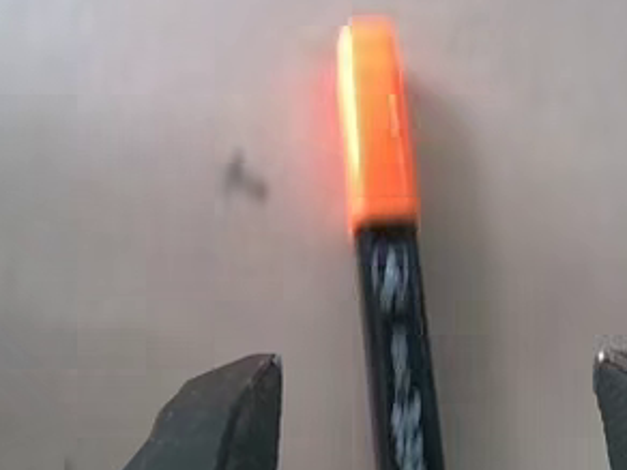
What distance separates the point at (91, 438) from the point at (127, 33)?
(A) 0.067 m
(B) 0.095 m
A
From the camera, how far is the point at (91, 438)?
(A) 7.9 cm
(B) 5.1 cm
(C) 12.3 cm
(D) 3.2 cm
C
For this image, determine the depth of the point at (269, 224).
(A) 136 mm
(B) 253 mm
A
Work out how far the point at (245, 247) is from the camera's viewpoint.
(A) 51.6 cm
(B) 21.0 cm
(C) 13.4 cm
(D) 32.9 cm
C
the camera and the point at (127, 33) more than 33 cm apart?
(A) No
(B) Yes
A
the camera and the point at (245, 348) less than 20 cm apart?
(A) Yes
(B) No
A
